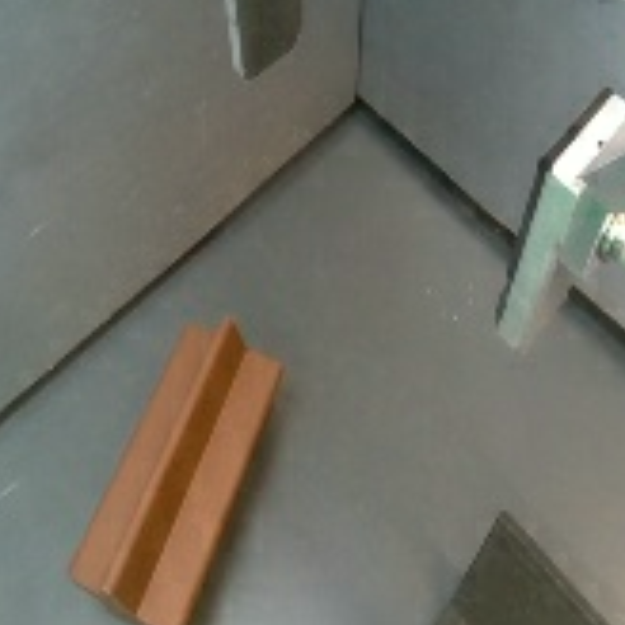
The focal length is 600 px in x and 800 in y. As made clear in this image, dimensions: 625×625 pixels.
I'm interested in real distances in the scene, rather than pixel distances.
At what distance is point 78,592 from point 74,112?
18.1cm

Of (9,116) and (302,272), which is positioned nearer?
(9,116)

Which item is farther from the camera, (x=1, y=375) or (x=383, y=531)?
(x=1, y=375)

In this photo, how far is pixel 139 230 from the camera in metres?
0.341

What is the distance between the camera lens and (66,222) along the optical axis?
323 mm

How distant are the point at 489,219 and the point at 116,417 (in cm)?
23.3

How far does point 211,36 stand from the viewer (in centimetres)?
35.0

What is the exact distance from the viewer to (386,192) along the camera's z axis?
1.236 ft

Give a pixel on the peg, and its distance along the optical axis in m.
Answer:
(184, 482), 0.261 m

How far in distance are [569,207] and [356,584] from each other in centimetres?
20.6

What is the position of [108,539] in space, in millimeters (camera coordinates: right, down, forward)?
(-85, 71, 256)

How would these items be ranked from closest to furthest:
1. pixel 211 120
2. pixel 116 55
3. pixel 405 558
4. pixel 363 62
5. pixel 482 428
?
pixel 405 558, pixel 482 428, pixel 116 55, pixel 211 120, pixel 363 62

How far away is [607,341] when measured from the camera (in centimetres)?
32.4

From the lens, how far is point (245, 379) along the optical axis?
28.5 cm

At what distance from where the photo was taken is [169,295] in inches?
13.78

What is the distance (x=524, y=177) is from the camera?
1.119 ft

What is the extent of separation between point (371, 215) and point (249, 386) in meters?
0.130

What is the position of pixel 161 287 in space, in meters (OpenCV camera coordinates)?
(-0.087, -0.011, 0.352)
